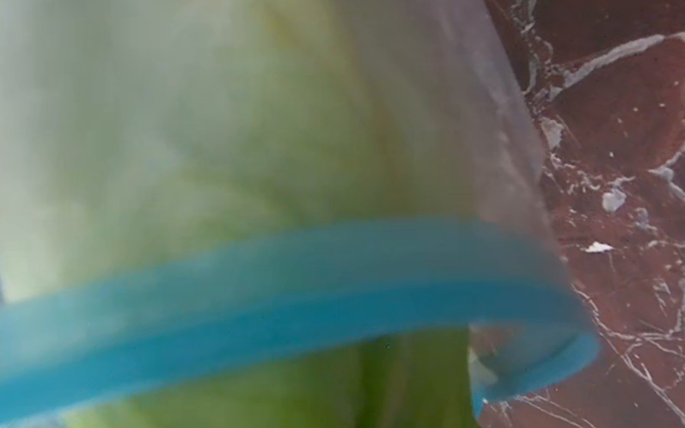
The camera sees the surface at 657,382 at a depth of 28 centimetres.
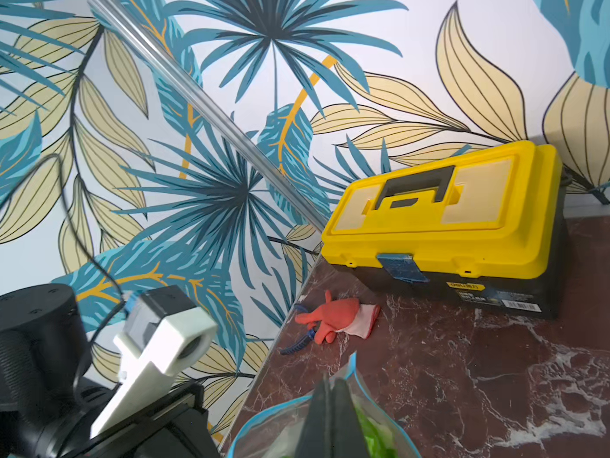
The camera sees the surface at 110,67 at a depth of 66 centimetres.
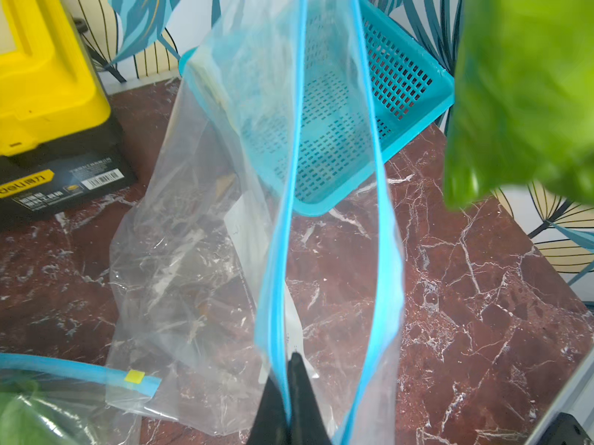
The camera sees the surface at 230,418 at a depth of 27 centimetres.
